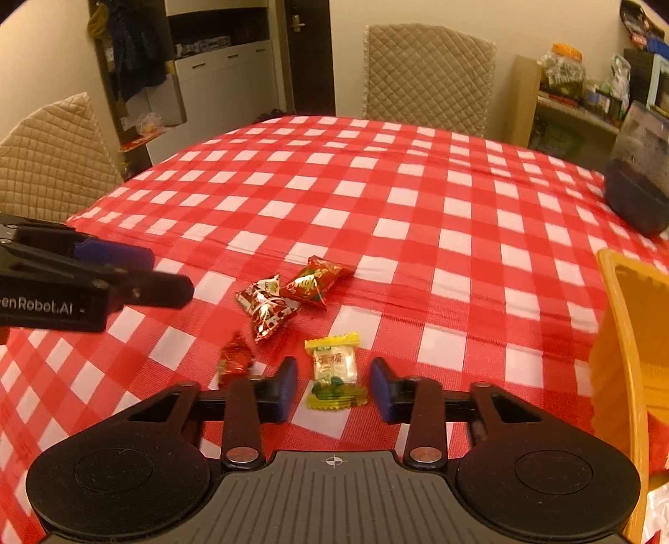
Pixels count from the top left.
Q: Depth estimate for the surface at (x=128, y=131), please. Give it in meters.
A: 1.653 m.
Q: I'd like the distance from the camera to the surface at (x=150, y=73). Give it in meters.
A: 1.436 m.
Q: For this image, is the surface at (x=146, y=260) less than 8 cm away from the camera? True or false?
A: False.
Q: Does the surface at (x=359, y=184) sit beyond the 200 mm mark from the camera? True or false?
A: True.
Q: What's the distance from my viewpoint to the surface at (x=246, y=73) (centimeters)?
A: 213.6 cm.
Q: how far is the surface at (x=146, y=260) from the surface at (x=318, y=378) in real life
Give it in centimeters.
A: 13.6 cm.
